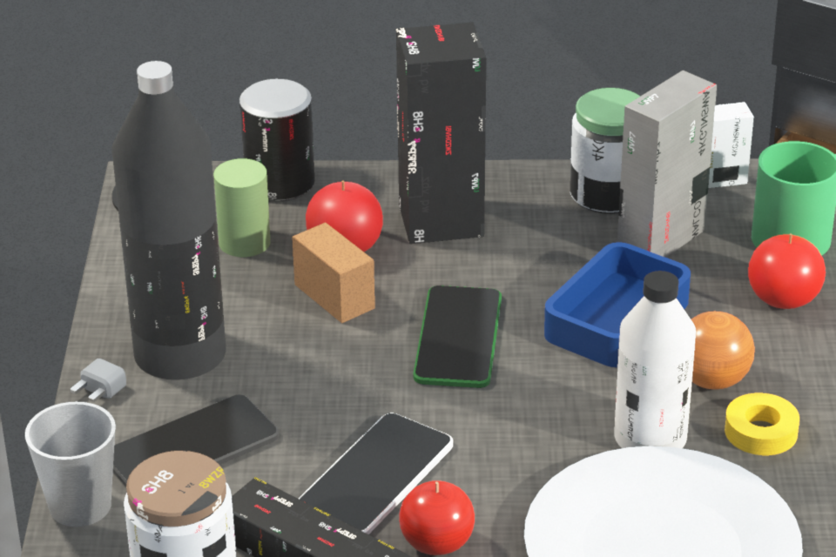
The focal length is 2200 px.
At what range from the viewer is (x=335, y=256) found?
2120mm

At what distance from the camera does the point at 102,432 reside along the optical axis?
1901mm

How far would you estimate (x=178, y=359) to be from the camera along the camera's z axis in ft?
6.72

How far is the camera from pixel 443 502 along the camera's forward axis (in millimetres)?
1835

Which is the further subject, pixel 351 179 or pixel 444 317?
pixel 351 179

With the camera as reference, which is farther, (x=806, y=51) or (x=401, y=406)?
(x=806, y=51)

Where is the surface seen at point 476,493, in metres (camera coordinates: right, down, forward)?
(0.052, 0.189, 1.931)

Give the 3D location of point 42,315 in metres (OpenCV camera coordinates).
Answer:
(-0.636, 0.063, 3.714)

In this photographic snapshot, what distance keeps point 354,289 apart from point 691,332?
36.7cm

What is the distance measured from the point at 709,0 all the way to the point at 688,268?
2531 millimetres

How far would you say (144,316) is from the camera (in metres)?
2.03

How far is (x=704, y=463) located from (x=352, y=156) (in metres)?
2.24

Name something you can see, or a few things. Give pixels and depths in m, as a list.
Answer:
- jar (598,149): 2.231 m

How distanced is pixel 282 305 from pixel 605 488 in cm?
41.1

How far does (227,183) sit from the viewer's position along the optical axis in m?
2.18

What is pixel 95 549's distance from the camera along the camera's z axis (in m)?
1.88

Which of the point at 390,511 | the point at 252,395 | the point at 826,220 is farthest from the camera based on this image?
the point at 826,220

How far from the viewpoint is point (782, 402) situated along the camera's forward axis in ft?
6.56
